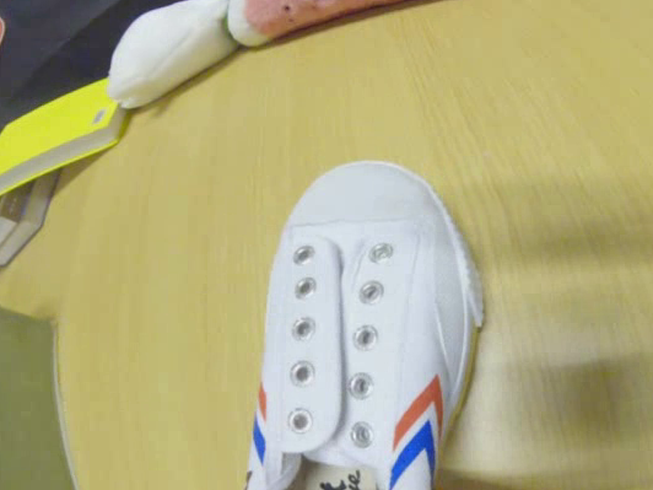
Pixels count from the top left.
- the white shoe at (361, 348) distance from lens: 12.9 cm
- Euclidean distance the white shoe at (361, 348) to pixel (479, 171): 12.6 cm
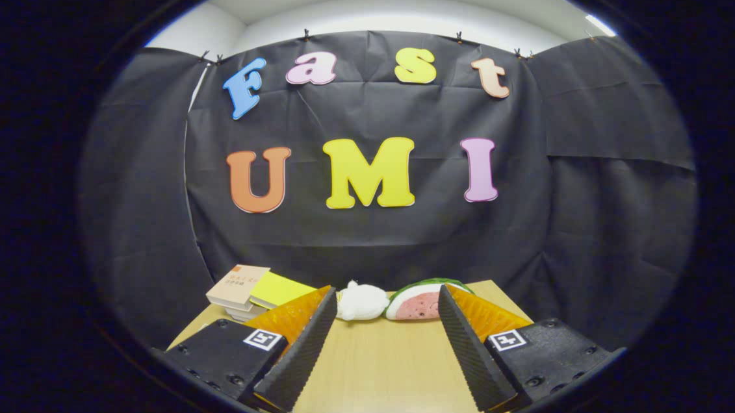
- the watermelon slice at (417, 302) distance from lens: 52.8 cm
- Euclidean distance the white plush toy at (361, 302) to the watermelon slice at (417, 302): 16.4 cm
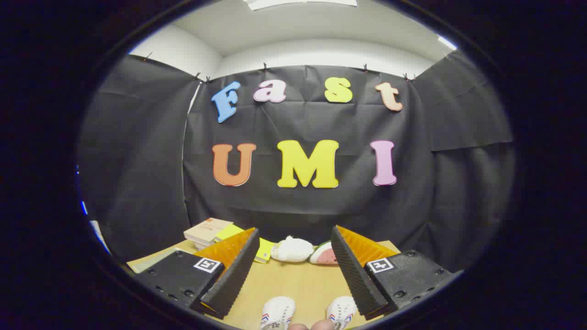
- the watermelon-slice toy at (323, 254) distance from lens: 48.9 cm
- Euclidean distance the white plush toy at (291, 250) to pixel (421, 181): 91.9 cm
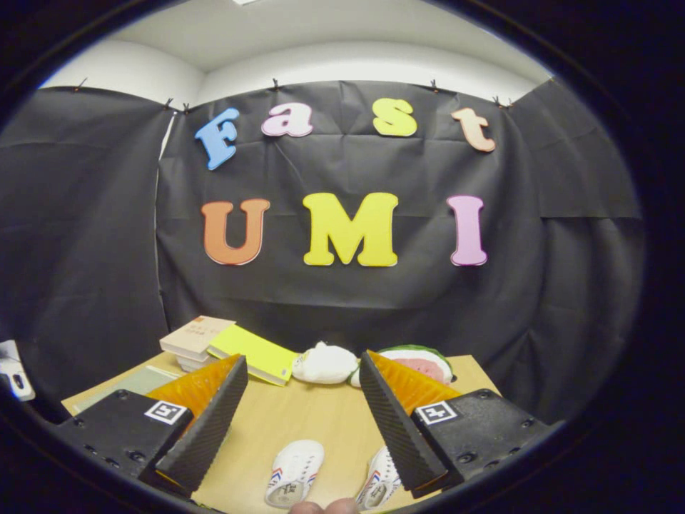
- the white plush toy at (325, 364) distance from lens: 56.0 cm
- Euclidean distance the yellow-green book at (254, 353) to the watermelon-slice toy at (425, 364): 47.9 cm
